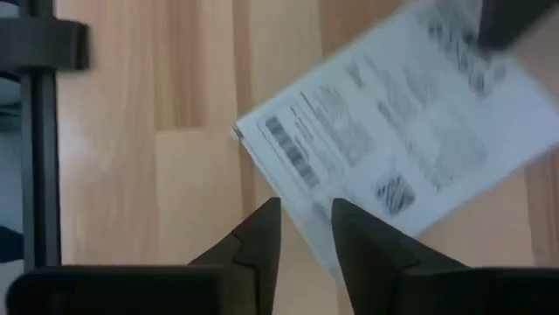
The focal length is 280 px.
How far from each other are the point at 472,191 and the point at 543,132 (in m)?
0.041

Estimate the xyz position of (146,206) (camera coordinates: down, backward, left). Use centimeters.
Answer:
(2.3, -14.1, 6.7)

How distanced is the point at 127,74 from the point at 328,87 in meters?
0.102

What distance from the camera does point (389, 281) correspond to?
0.062m

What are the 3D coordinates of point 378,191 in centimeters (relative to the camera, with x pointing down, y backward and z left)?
(1.5, -13.0, -4.5)

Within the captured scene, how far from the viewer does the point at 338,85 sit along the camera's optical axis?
135mm

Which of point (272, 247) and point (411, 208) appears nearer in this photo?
point (272, 247)

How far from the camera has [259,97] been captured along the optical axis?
138mm

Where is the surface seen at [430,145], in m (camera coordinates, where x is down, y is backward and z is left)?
(-0.006, -0.130, -0.069)

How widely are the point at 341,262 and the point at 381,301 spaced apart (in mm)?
27

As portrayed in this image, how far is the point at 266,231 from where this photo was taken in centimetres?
7.5

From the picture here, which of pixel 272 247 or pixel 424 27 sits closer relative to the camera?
pixel 272 247

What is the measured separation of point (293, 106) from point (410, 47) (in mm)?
62

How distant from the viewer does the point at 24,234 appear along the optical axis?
0.143 m

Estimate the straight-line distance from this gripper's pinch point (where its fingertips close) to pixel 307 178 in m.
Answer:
0.026

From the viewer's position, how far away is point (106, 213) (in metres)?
0.142

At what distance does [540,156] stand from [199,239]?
0.530 ft

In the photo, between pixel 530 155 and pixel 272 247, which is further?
pixel 530 155

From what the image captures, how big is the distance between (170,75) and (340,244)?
11.4 cm

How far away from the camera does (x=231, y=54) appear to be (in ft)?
0.460

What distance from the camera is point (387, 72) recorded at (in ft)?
0.437

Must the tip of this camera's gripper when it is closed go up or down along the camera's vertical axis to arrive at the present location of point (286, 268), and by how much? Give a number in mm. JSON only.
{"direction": "down", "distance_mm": 33}

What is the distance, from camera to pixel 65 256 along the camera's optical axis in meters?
0.143

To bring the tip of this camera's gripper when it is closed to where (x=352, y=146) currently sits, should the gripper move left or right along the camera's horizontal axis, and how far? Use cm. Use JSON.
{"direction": "right", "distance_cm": 2.3}

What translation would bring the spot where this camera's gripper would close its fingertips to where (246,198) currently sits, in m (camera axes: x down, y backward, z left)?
(0.000, -0.028, 0.027)
